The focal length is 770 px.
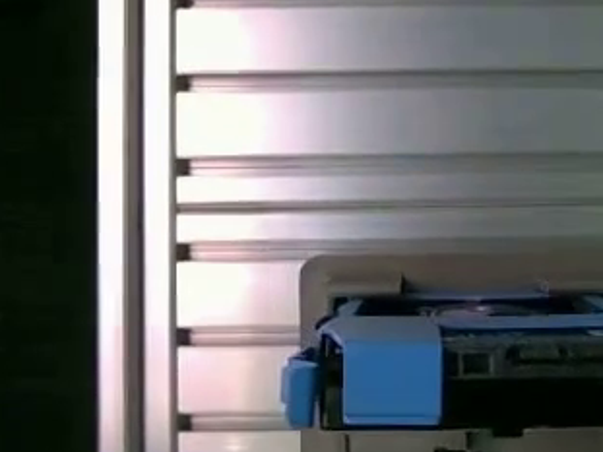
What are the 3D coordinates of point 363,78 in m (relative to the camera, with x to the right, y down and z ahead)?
(0.030, -0.070, 0.360)

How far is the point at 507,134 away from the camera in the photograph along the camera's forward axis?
1.149 ft

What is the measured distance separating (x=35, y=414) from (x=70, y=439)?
0.07m

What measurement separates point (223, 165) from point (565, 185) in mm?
161

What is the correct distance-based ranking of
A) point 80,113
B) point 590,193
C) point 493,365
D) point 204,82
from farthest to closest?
point 80,113 → point 204,82 → point 590,193 → point 493,365

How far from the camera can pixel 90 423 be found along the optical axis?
4.055 ft

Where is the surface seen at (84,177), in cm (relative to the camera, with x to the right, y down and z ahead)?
(-32.4, -7.6, 122.5)

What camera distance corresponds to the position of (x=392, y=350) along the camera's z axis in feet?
0.67

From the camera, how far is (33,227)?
4.073ft

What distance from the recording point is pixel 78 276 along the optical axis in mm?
1232

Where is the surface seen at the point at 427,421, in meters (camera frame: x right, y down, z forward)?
(0.033, 0.051, 0.201)

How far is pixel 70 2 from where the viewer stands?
122.2 centimetres

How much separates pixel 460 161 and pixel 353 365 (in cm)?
17.6

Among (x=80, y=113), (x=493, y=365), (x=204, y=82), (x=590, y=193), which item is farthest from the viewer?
(x=80, y=113)

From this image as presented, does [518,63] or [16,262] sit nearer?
[518,63]

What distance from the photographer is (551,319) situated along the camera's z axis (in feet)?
0.79

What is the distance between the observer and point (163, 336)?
37.6 centimetres

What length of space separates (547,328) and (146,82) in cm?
23.1

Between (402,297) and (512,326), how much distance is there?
0.298 feet

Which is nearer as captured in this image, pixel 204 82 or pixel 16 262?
pixel 204 82

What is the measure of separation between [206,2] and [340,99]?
0.262ft

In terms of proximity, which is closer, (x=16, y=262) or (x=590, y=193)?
(x=590, y=193)

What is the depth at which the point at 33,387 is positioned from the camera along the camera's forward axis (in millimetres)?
1248
